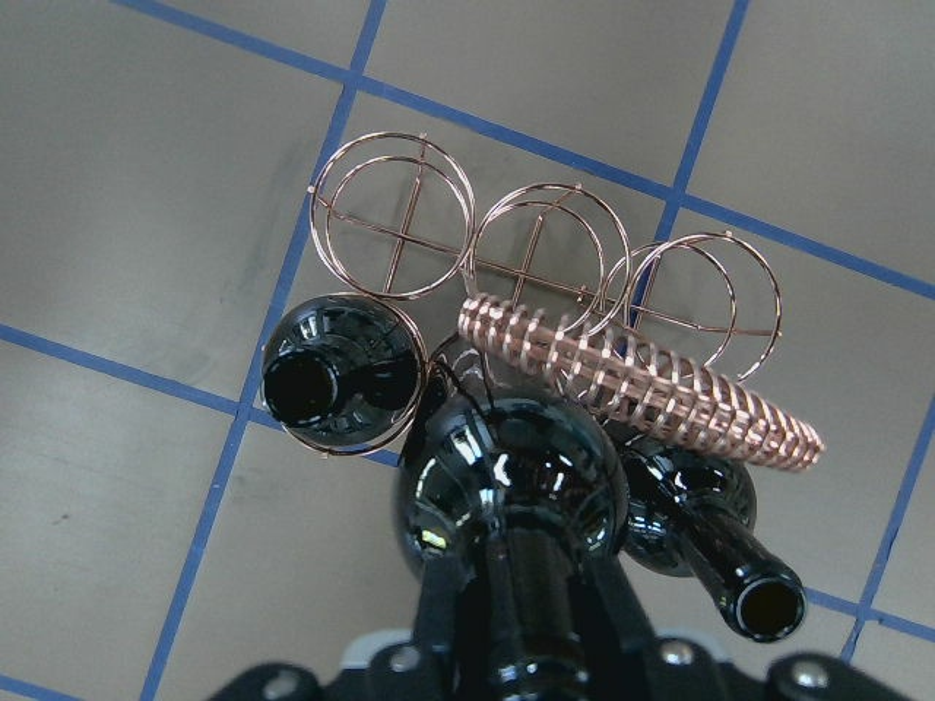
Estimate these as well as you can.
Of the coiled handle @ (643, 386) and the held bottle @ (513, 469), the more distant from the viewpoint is the held bottle.
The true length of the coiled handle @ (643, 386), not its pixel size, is four inches.
